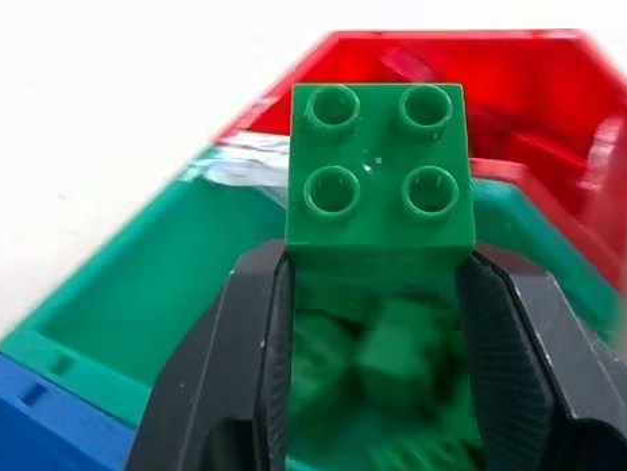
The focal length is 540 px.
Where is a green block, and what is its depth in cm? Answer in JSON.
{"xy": [379, 181], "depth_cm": 9.0}
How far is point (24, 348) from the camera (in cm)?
15.9
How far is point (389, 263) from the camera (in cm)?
9.2
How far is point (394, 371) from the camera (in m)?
0.185
